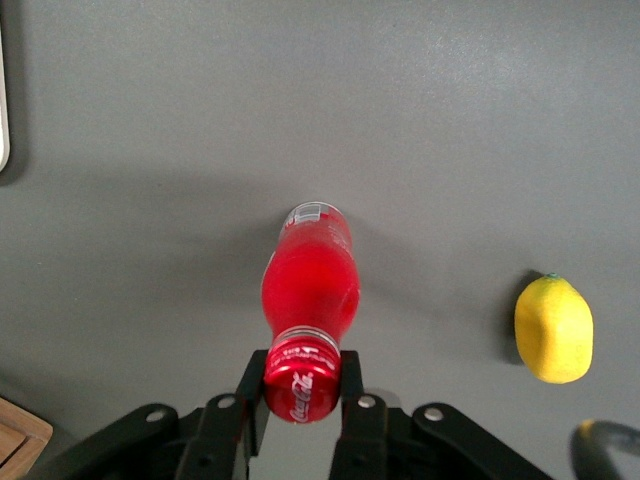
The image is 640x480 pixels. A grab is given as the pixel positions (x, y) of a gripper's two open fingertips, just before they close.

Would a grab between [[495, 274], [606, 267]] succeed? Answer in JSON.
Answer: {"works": false, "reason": "slips"}

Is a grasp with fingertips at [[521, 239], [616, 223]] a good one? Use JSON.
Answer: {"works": false, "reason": "misses"}

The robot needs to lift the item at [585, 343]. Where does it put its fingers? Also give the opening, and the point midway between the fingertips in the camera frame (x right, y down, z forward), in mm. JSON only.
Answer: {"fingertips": [[494, 335], [598, 318]], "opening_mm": 83, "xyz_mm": [177, 69, 306]}

